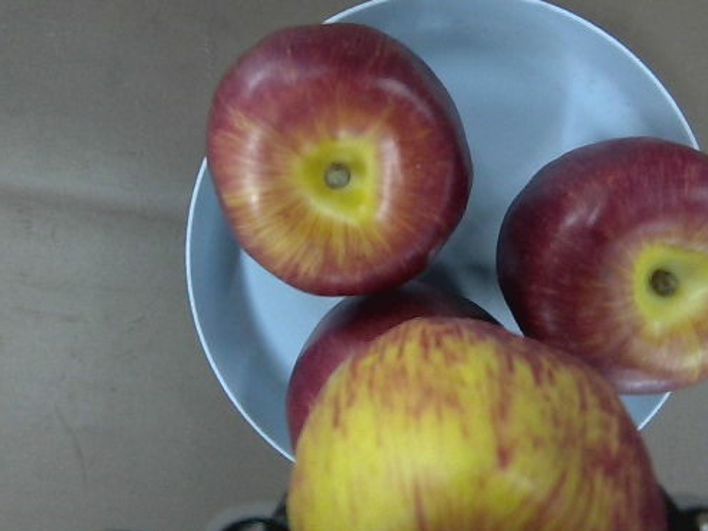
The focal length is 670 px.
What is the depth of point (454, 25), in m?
0.23
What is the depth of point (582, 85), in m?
0.24
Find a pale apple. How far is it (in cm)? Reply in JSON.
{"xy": [461, 441], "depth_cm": 10.0}
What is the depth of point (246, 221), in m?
0.18
